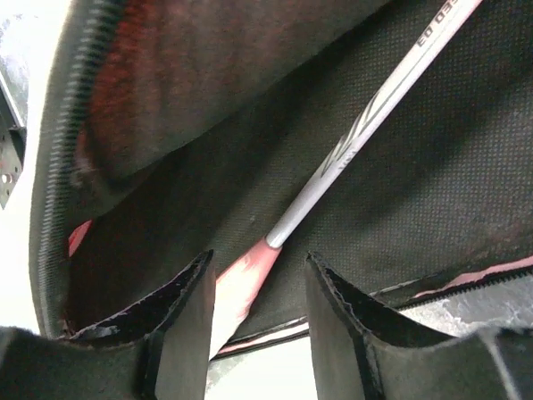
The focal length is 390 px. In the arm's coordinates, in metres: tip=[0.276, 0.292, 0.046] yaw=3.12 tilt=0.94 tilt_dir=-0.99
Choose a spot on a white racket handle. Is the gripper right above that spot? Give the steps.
White racket handle: pixel (412, 69)
Going straight down, the gripper lands at: (311, 241)
Error right in the picture ≈ 0.043 m
Error up in the picture ≈ 0.071 m
Picture right, in the arm's axes = (cos(yaw), sin(yaw)) = (cos(3.12), sin(3.12)) = (-1.000, 0.022)
Picture up, in the arm's axes = (-sin(yaw), cos(yaw)) = (-0.022, -1.000)
Move = error right × picture right + error up × picture up = 0.043 × (-1.000, 0.022) + 0.071 × (-0.022, -1.000) = (-0.045, -0.070) m
Target = tip + move = (0.276, 0.292) + (-0.045, -0.070) = (0.231, 0.222) m
Distance to move = √((-0.045)² + (-0.070)²) = 0.083 m
Lined up (within 0.02 m)? 0.083 ≥ 0.02, so no
